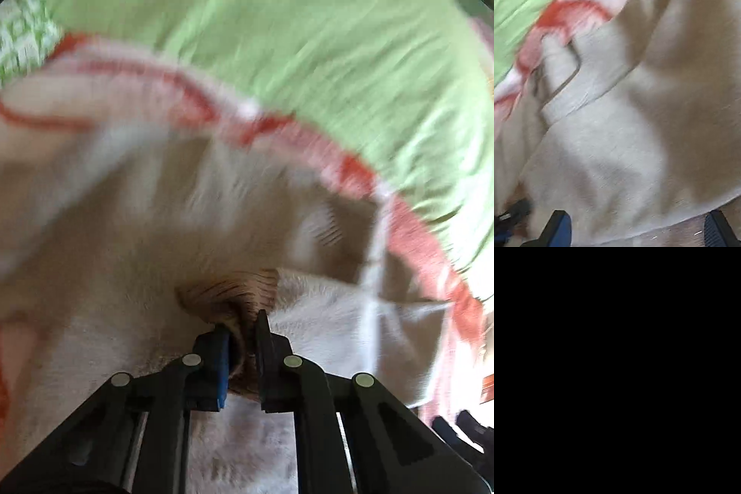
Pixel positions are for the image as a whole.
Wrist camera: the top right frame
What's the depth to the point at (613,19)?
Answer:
12.1 inches.
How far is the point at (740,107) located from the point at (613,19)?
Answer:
I get 8.1 inches.
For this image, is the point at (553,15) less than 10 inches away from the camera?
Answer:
no
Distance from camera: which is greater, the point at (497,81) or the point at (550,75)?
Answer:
Looks like the point at (497,81).
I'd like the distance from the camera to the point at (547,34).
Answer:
Maybe 15.1 inches.
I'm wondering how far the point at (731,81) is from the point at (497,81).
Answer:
Around 17.0 inches.
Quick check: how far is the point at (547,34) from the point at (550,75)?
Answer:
Looks like 2.7 inches.
